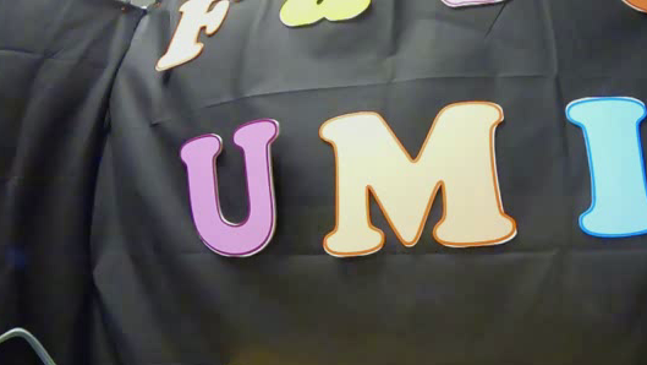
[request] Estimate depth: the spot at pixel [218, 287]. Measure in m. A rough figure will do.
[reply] The spot at pixel [218, 287] sits about 0.90 metres away.
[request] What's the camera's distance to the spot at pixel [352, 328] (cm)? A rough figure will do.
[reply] Around 75 centimetres.
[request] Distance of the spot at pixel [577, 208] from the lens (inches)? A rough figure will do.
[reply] I'd say 23 inches.
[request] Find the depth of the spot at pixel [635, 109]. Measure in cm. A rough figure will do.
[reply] I'd say 57 centimetres.
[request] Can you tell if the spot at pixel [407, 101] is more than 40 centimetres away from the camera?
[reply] Yes
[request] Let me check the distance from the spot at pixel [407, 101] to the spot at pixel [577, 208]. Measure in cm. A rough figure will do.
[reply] 42 centimetres or so.
